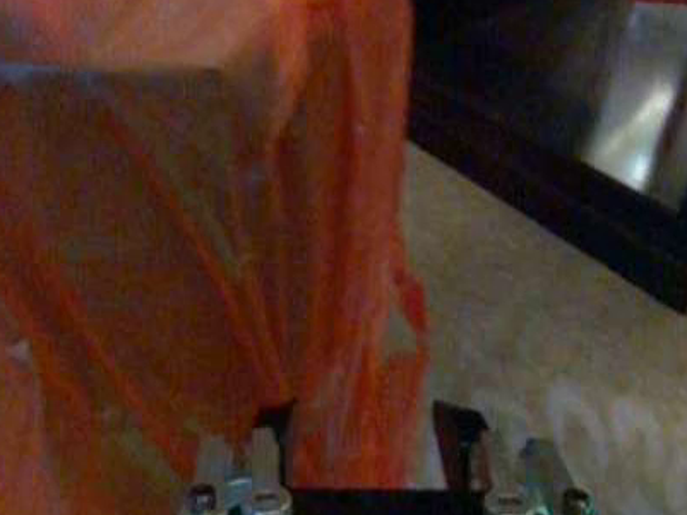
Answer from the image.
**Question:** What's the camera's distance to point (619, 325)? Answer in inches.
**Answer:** 22.0 in.

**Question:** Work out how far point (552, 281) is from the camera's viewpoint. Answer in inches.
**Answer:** 23.4 in.

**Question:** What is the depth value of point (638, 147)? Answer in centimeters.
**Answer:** 60.5 cm.

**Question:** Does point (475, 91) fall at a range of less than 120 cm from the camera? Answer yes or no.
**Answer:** Yes.

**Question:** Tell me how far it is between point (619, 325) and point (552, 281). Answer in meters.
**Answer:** 0.072 m.

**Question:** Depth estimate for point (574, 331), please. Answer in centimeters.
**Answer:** 54.4 cm.

